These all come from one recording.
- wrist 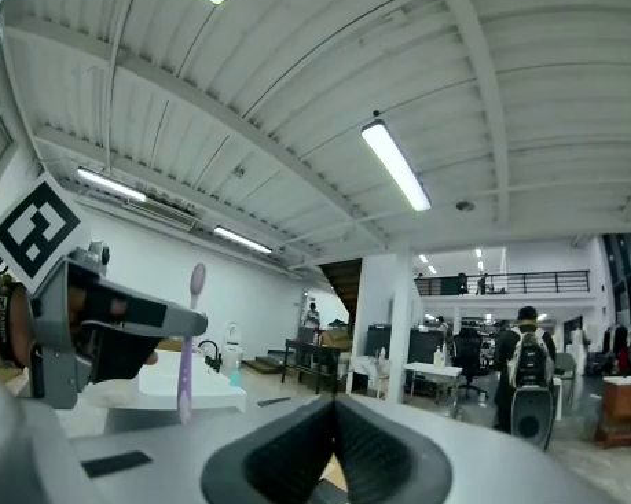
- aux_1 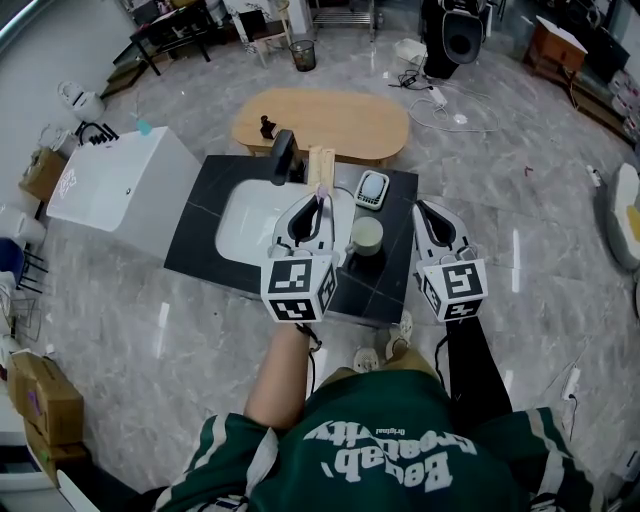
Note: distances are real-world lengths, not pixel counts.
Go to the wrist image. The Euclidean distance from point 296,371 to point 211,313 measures 228cm.
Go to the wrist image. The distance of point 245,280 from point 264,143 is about 364cm.
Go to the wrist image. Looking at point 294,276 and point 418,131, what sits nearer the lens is point 418,131.
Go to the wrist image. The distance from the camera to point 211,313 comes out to 426cm.
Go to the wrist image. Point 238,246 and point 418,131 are 427cm apart.
